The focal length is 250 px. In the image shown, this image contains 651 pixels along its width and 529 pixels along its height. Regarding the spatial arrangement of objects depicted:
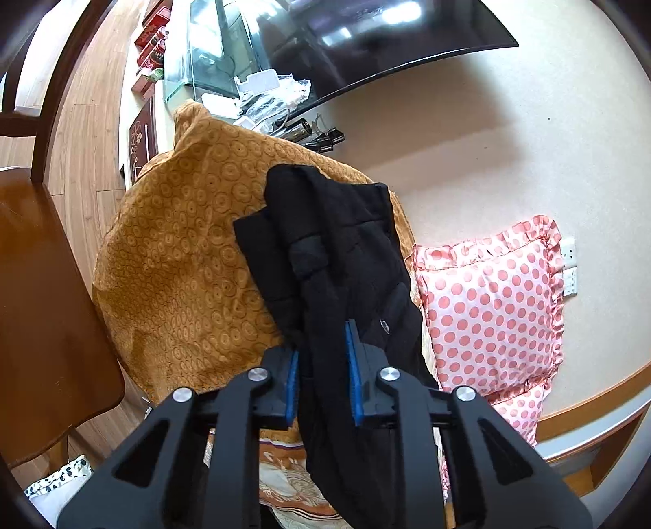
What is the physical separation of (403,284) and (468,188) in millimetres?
535

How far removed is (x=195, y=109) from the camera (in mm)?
132

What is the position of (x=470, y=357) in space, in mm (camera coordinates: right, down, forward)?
(366, 233, 520)

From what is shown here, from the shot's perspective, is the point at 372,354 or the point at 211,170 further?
the point at 211,170

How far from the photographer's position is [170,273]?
0.157 metres

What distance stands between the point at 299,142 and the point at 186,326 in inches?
24.73

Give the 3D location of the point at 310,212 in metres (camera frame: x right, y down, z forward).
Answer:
(-0.007, -0.024, 0.113)

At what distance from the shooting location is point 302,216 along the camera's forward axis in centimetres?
11.0

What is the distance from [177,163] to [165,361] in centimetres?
19.4

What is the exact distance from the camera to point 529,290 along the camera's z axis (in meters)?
0.475

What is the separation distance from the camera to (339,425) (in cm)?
9.5

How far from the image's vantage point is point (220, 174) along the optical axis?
0.112 metres

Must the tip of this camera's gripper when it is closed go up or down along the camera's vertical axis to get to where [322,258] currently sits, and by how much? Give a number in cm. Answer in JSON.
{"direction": "up", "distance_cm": 3.8}

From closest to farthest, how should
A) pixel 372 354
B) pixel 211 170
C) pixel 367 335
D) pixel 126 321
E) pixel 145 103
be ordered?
pixel 372 354, pixel 211 170, pixel 367 335, pixel 126 321, pixel 145 103

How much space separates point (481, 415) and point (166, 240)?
0.187m

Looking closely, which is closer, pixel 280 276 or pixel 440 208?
pixel 280 276

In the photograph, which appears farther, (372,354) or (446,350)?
(446,350)

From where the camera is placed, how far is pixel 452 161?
57.9cm

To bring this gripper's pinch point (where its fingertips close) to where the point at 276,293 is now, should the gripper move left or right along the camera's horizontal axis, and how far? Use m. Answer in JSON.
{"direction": "left", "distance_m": 0.020}

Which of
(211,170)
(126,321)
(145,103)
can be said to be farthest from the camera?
(145,103)

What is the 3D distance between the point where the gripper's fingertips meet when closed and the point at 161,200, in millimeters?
130

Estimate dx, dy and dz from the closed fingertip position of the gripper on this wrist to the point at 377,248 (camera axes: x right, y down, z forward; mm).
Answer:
(40, -47, 54)

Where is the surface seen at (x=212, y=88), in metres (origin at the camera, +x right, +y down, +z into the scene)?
(-0.287, -0.452, 0.473)

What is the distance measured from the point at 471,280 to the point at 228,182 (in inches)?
22.28

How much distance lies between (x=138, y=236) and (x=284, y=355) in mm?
146

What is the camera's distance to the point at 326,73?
0.497 meters

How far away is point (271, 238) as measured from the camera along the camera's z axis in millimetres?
106
